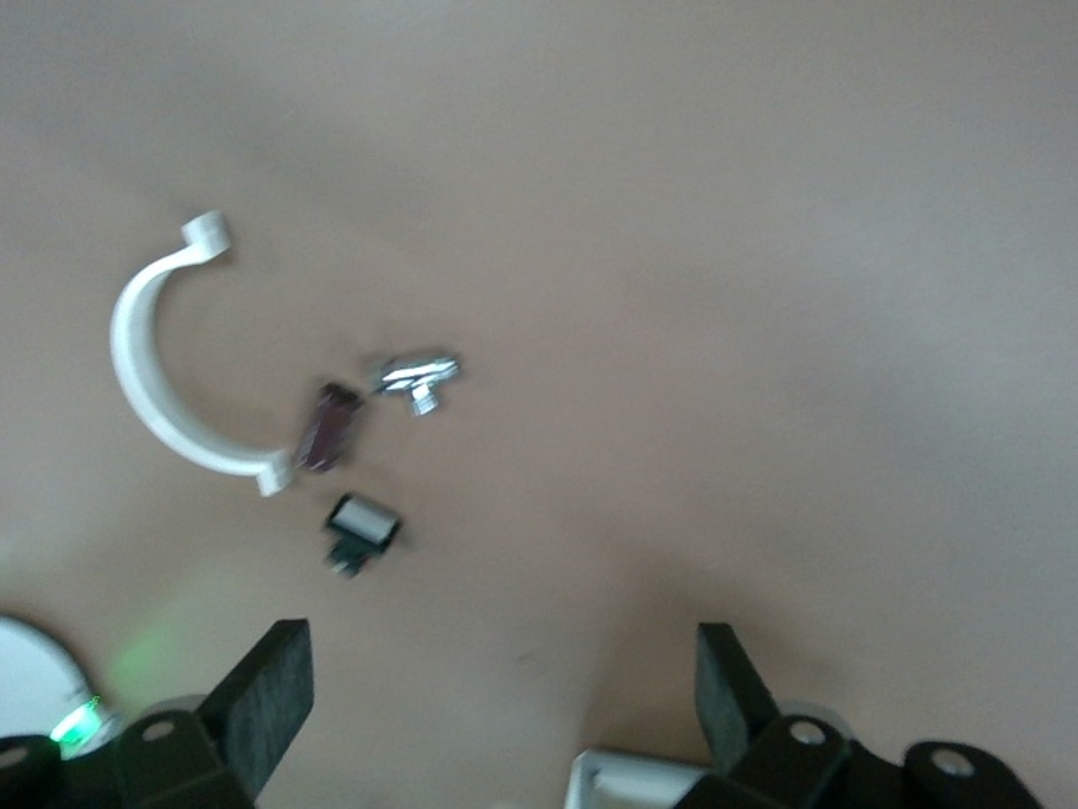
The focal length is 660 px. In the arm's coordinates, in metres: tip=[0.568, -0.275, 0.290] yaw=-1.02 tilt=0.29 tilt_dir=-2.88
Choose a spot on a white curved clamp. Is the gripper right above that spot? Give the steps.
White curved clamp: pixel (137, 361)
Spot straight below the gripper: (565, 345)
Error right in the picture: about -0.303 m
Error up in the picture: about -0.010 m
Picture right, in the arm's axes = (cos(yaw), sin(yaw)) = (cos(-1.02), sin(-1.02)) = (0.523, -0.852)
Picture up, in the arm's axes = (-sin(yaw), cos(yaw)) = (0.852, 0.523)
Move = error right * picture right + error up * picture up = -0.303 * (0.523, -0.852) + (-0.010) * (0.852, 0.523) = (-0.167, 0.253) m
New position = tip + move = (0.568, -0.275) + (-0.167, 0.253) = (0.401, -0.022) m
Length of the move = sqrt((-0.167)^2 + 0.253^2) = 0.303 m
Lined up (within 0.02 m)? 0.303 >= 0.02, so no
